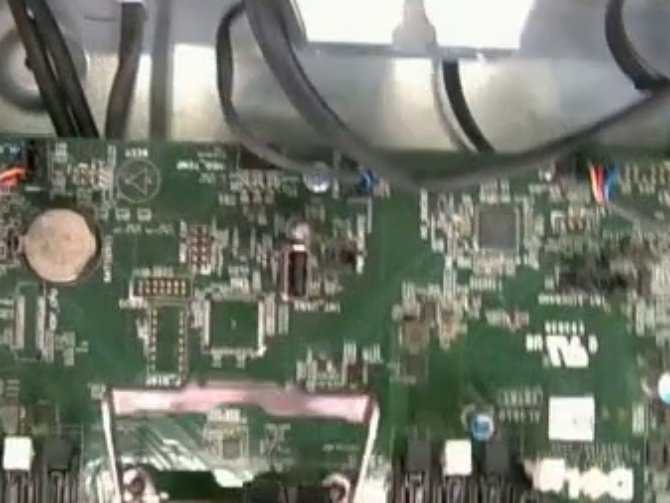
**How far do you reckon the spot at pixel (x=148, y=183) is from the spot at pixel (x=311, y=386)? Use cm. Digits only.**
7.3

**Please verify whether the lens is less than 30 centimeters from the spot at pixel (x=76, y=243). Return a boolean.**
True

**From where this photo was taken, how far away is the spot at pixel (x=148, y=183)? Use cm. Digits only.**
21.7

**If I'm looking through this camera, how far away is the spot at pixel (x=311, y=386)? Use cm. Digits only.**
22.4

